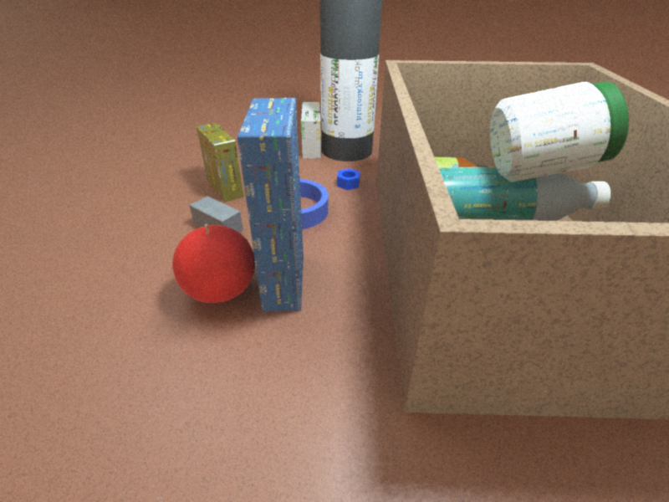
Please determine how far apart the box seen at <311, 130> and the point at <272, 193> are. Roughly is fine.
It comes to 361 millimetres.
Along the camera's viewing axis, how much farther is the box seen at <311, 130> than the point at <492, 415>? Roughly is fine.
I'd say 336 millimetres.
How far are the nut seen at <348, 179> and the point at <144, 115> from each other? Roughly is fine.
That's roughly 520 millimetres.
